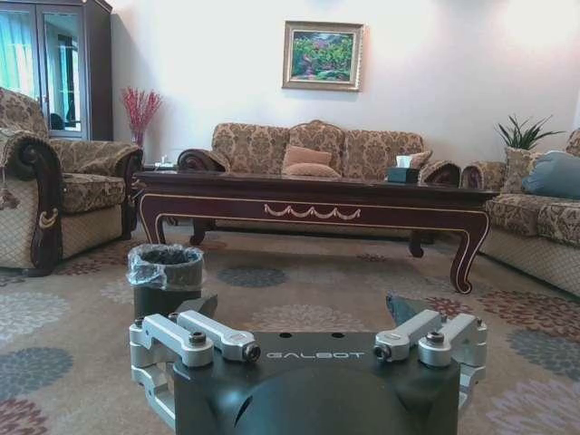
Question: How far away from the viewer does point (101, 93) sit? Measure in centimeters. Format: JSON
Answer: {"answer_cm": 357.5}

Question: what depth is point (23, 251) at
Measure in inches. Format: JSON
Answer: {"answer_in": 63.0}

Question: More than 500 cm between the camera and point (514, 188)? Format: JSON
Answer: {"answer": false}

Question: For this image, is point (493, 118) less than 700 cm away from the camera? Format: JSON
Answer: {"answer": true}

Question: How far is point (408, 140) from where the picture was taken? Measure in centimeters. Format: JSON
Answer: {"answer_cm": 341.3}

